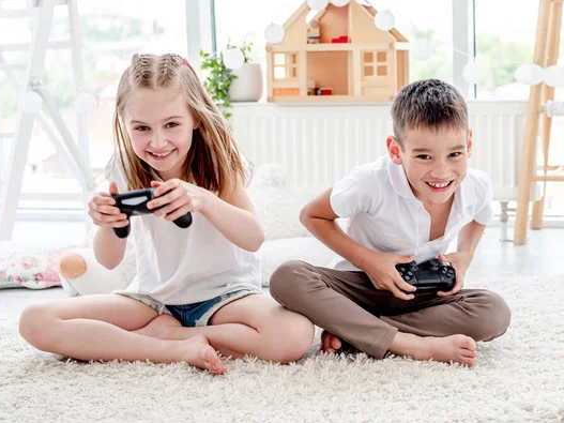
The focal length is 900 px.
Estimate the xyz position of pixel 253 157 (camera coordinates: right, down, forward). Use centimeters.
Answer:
(-11, -20, 330)

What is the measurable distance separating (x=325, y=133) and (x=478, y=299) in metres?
1.63

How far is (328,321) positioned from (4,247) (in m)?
1.34

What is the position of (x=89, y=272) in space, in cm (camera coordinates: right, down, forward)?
(-47, 15, 219)

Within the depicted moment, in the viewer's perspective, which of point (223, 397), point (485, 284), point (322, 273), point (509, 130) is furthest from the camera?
point (509, 130)

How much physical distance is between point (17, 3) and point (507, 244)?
2.14m

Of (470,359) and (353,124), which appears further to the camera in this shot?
(353,124)

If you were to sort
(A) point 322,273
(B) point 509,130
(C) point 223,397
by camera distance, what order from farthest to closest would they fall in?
(B) point 509,130, (A) point 322,273, (C) point 223,397

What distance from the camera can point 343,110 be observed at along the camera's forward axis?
10.4 ft

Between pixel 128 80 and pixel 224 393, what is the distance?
1.92 feet

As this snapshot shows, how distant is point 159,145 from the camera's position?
5.14 ft

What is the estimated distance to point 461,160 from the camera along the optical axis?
5.13 ft

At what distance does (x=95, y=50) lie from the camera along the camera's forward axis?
3551 mm

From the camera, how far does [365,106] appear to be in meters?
3.16

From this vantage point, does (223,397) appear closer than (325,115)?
Yes

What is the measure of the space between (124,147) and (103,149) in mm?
2051

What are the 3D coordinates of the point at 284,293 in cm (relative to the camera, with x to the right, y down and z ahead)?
(0, 15, 162)

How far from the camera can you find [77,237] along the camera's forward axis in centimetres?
330

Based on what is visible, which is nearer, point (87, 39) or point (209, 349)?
point (209, 349)

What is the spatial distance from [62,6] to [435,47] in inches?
57.8

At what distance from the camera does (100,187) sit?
11.4 ft

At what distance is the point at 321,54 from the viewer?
10.4 feet

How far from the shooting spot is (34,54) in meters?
2.78
